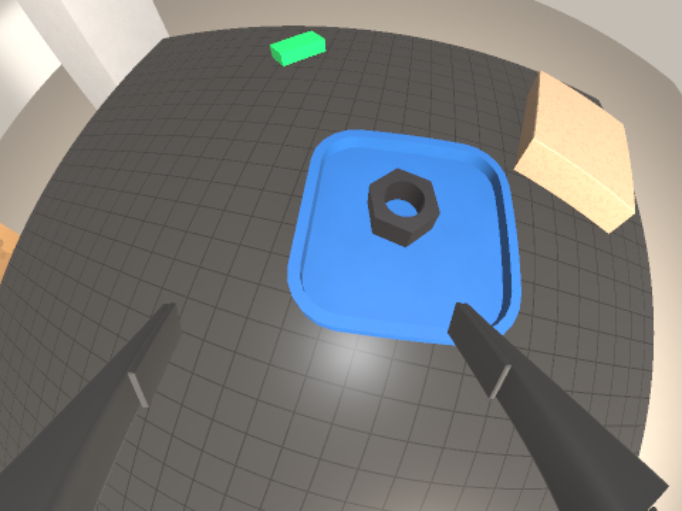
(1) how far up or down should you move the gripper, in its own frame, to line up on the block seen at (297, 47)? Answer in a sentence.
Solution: The vertical component of the block seen at (297, 47)'s offset from the gripper axis, in the wrist image, is 156 mm up.
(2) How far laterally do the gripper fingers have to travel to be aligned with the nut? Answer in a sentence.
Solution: To line the gripper up with the nut, it needs to move 61 mm to the right.
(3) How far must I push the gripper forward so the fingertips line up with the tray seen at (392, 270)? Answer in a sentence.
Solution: The approach-axis offset between the TCP and the tray is 63 mm.
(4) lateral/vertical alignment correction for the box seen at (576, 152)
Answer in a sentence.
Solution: In the plane at right angles to the fingers, the tool must move to align with the box seen at (576, 152) by 193 mm to the right and 77 mm up.
